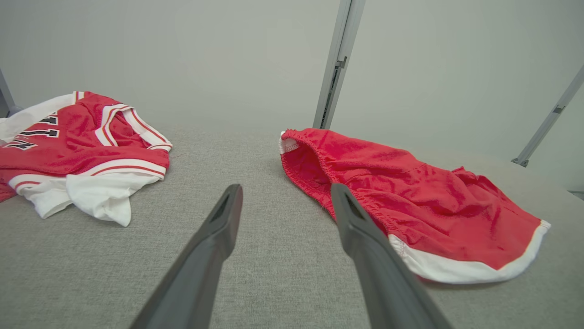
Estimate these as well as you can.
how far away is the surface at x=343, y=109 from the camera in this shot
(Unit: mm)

812 mm

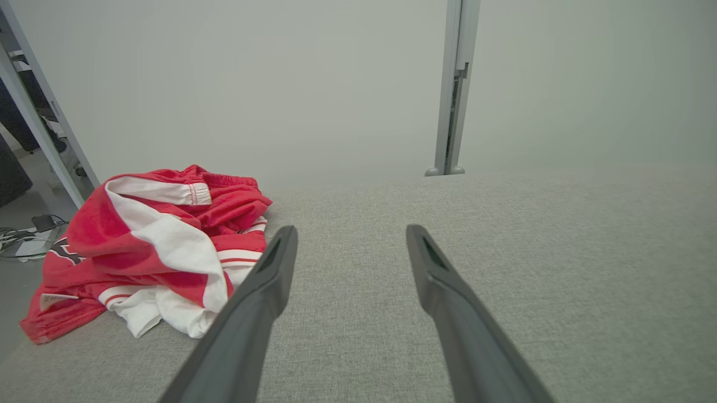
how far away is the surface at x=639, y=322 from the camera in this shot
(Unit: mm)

187 mm

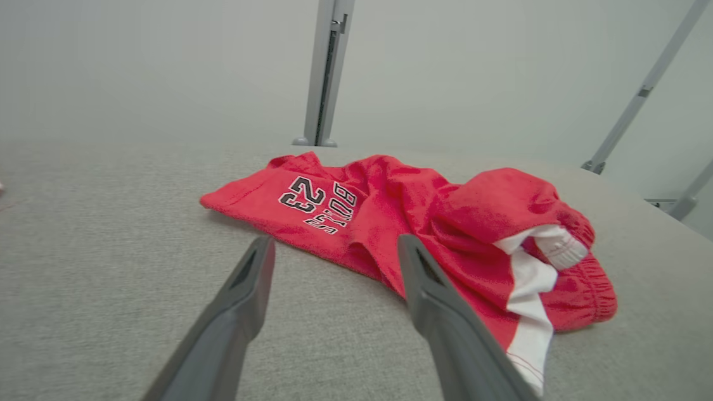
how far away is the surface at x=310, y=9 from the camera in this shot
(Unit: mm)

624 mm

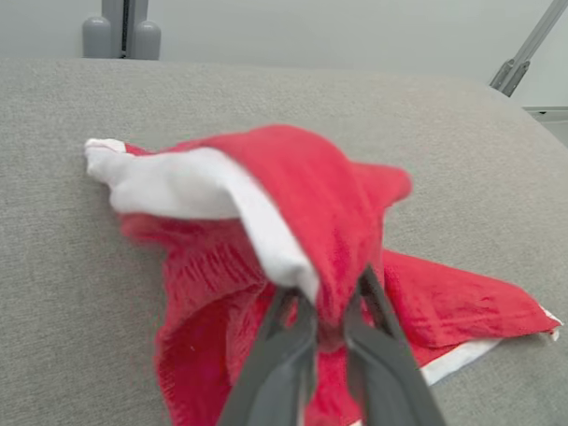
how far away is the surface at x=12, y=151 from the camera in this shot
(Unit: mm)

317 mm

